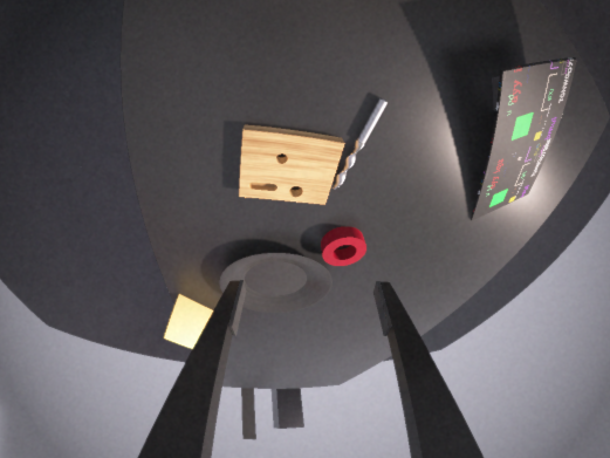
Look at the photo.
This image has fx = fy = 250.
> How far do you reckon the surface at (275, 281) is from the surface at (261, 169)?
About 21 centimetres
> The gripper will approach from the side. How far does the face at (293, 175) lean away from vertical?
About 90°
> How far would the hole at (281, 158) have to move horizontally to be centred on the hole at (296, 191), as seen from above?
About 4 centimetres
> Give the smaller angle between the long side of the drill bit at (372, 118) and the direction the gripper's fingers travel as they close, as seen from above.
About 69°
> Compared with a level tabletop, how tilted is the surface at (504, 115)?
About 11°
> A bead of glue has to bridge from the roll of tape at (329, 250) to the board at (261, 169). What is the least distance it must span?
About 5 centimetres
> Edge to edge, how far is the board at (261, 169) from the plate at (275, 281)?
About 8 centimetres
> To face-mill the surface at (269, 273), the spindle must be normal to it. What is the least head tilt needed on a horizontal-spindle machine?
About 90°
